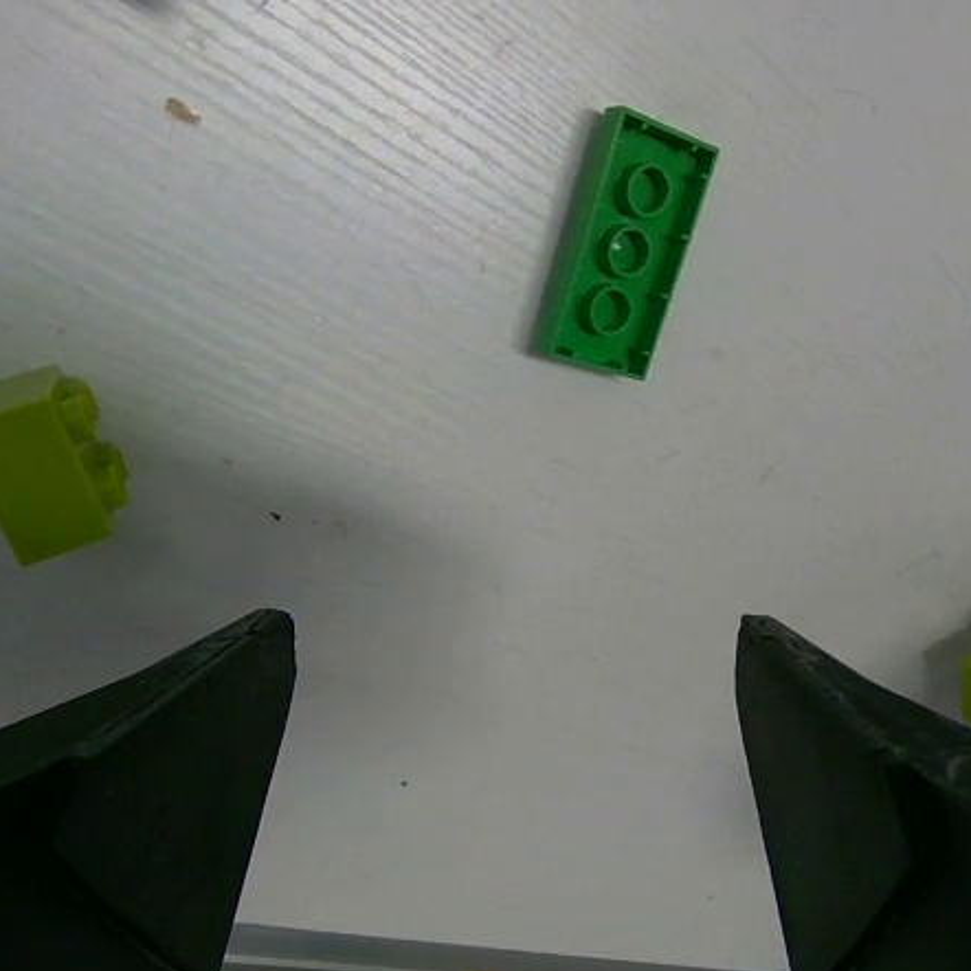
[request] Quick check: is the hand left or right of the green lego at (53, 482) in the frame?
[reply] right
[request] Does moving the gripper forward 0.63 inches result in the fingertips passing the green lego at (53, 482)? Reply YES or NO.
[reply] NO
